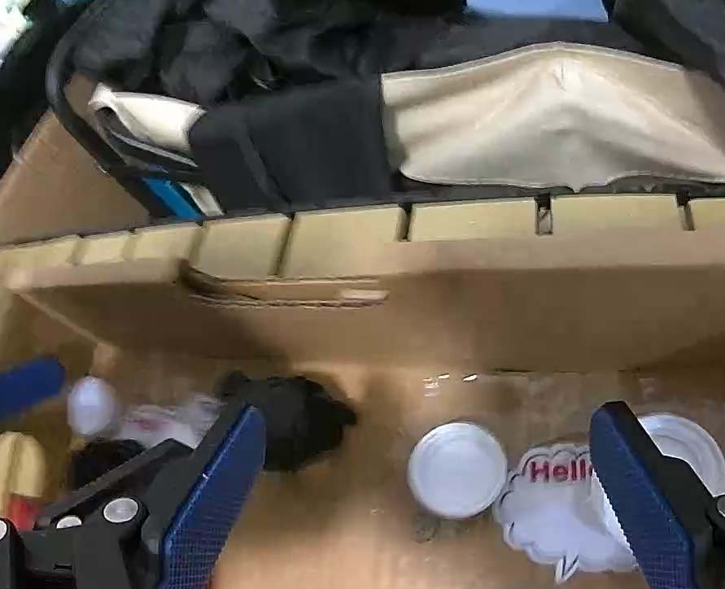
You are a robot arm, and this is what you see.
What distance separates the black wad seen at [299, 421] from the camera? Roughly 0.161 meters.
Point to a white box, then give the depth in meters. There isn't a white box in this view.
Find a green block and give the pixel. This image doesn't seem to have a green block in it.
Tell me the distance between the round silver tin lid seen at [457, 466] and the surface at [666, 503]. Roughly 0.084 meters.
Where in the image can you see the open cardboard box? [518, 307]
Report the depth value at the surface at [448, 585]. Roughly 0.139 meters.
